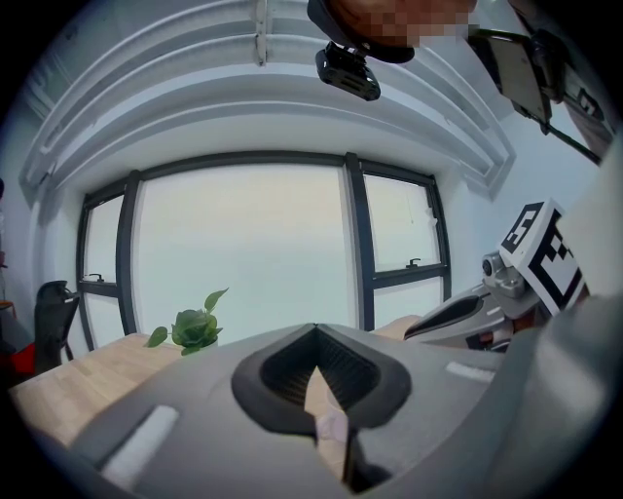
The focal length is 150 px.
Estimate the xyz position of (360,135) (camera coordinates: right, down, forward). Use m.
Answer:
(0.281, -0.670, 0.711)

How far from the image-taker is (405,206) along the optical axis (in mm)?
1009

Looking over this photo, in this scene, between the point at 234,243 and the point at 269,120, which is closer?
the point at 269,120

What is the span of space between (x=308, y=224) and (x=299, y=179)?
0.303 meters

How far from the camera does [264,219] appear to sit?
82.2 centimetres

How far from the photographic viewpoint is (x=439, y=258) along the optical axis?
102.7 cm

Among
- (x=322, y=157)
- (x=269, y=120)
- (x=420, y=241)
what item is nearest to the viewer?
(x=269, y=120)

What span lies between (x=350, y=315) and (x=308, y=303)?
29.2 cm

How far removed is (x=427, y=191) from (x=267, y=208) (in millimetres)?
1360

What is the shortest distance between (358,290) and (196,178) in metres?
1.262

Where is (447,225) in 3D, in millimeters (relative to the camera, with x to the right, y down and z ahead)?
(1153, -210, 991)

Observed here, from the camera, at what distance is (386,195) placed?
979 mm

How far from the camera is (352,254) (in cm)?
89.4

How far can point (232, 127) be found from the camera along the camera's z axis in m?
0.570

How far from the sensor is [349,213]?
0.904 meters

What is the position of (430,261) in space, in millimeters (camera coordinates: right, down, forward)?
(976, 96, 1024)

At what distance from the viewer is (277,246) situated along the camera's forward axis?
32.50 inches

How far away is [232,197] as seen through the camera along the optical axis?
2.607 ft

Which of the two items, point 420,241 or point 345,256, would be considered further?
point 420,241

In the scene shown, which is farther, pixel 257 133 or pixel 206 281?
pixel 206 281

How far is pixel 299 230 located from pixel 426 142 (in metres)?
1.097

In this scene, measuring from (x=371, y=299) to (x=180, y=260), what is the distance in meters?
1.166

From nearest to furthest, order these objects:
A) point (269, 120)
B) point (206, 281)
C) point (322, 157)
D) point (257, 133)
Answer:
point (269, 120)
point (257, 133)
point (206, 281)
point (322, 157)
